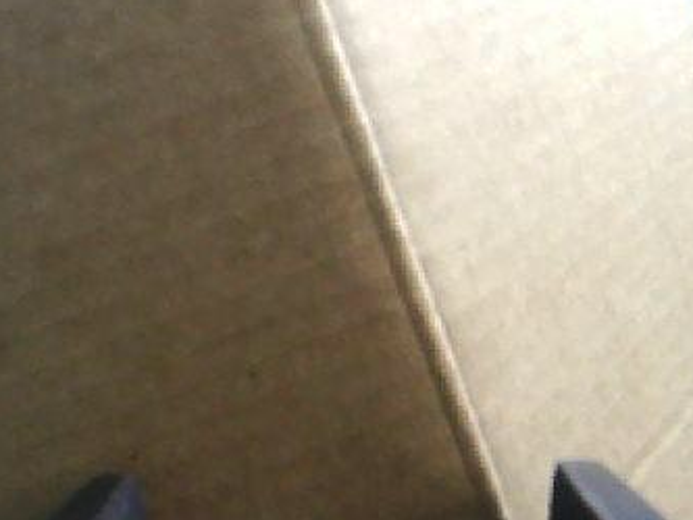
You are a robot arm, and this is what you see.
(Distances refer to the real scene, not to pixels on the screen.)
the spot at pixel (400, 134) → the spot at pixel (444, 202) length: 11 mm
range the spot at pixel (512, 323) to the spot at pixel (236, 340): 39 mm
the spot at pixel (132, 458) observed depth: 118 mm
